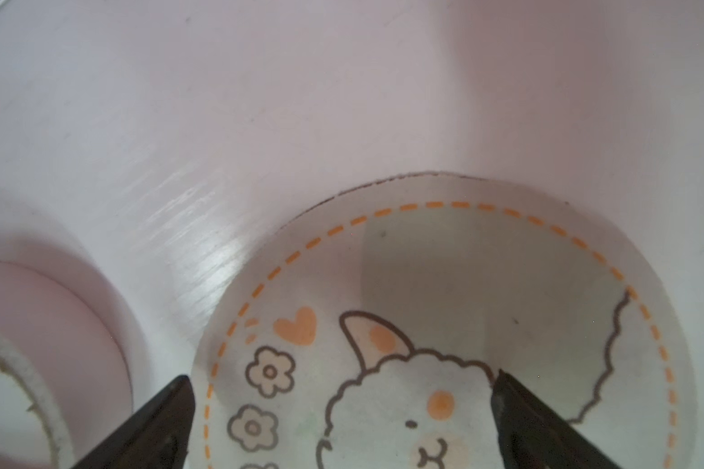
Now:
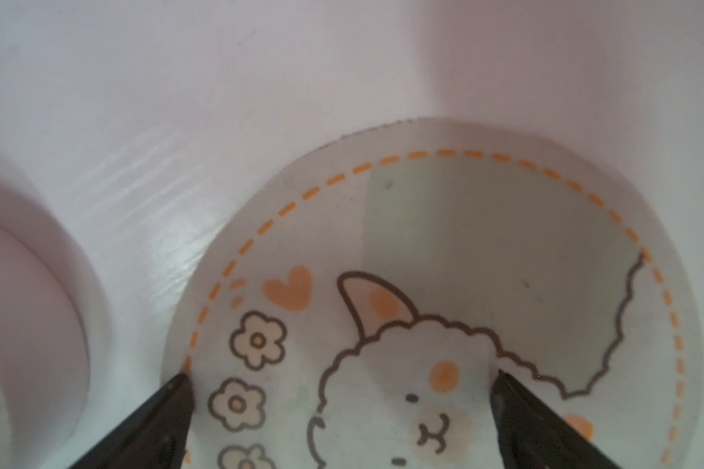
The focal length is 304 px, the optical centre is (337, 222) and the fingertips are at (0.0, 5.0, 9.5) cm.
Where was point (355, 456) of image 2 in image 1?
out of view
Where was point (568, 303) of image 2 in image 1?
[556, 338]
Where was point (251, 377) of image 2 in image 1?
[265, 404]
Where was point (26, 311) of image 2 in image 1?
[83, 356]
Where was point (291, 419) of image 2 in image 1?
[301, 441]
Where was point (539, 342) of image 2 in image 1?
[531, 374]
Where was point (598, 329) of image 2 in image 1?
[588, 361]
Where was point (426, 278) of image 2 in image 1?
[421, 316]
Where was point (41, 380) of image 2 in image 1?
[95, 414]
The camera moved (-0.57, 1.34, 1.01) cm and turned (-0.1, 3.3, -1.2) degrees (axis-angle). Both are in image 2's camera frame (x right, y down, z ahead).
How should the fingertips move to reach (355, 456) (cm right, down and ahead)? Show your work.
In image 1: out of view, so can't triangulate
Estimated depth ~ 10.0 cm
Right of the camera ~ 0.6 cm
Down from the camera ~ 7.2 cm
From the fingertips = (right, down, depth) - fingertips = (0.6, 7.2, 10.0) - (0.0, 5.0, 9.5) = (0.6, 2.2, 0.5) cm
Would the fingertips close on that exact spot? no
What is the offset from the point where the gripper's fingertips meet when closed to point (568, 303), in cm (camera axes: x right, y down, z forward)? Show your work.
In image 1: (556, 338)
Lens distortion: small
Without the rotation = (556, 338) rotated by (0.1, -3.3, 1.2) degrees = (528, 337)
Shift in x = 528 - 568 = -40 px
Pixels from centre = 528 - 337 = 191 px
Depth = (focal length * move right - pixels from centre * move ahead) / shift = (304 * (-0.57) - 191 * 1.01) / (-40) = (-173.28 - 192.91) / (-40) = -366.19 / (-40) = 9.2 cm
Right of the camera = (x - centre x) * depth / focal length = (568 - 337) * 9.2 / 304 = 7.0 cm
Down from the camera = (y - centre y) * depth / focal length = (303 - 222) * 9.2 / 304 = 2.5 cm
From the fingertips = (right, down, depth) - fingertips = (7.0, 2.5, 9.2) - (0.0, 5.0, 9.5) = (7.0, -2.5, -0.3) cm
Would the fingertips close on that exact spot? no
